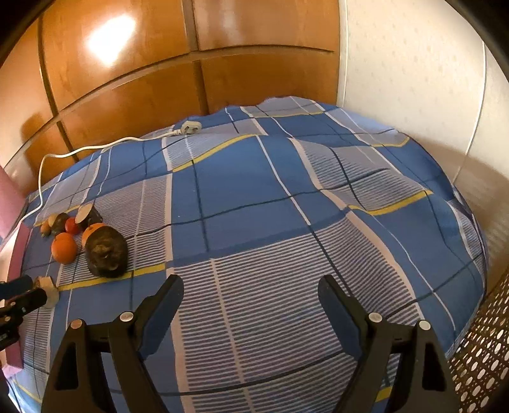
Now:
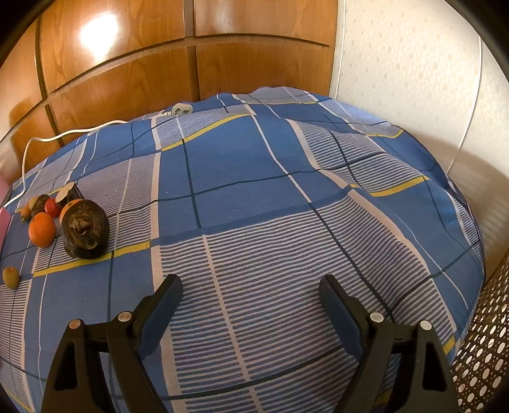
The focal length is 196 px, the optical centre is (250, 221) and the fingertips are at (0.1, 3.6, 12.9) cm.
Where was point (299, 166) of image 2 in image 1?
[301, 187]
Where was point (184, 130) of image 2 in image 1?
[193, 151]
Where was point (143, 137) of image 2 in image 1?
[155, 157]
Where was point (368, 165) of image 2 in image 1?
[369, 182]
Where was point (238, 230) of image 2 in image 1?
[242, 253]
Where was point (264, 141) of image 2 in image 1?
[268, 162]
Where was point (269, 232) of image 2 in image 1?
[270, 255]
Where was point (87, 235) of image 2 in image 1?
[109, 258]
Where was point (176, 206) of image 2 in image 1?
[187, 229]
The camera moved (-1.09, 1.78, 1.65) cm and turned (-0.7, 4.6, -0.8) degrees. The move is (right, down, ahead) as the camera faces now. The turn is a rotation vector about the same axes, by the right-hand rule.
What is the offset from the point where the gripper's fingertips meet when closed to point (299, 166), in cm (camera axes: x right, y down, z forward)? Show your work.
Match in image 1: (301, 187)
Lens distortion: too large to triangulate
Estimated depth ≈ 19.7 cm
Right of the camera ≈ 5.2 cm
Down from the camera ≈ -5.9 cm
From the fingertips = (right, down, depth) - fingertips = (5.2, -5.9, 19.7) - (0.1, 3.6, 12.9) = (5.1, -9.5, 6.8) cm
Between the fingers? no
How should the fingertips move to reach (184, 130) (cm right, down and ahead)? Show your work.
Match in image 1: (193, 151)
Lens distortion: too large to triangulate
Estimated depth ≈ 22.8 cm
Right of the camera ≈ -8.7 cm
Down from the camera ≈ -12.1 cm
From the fingertips = (right, down, depth) - fingertips = (-8.7, -12.1, 22.8) - (0.1, 3.6, 12.9) = (-8.8, -15.7, 9.9) cm
Between the fingers? no
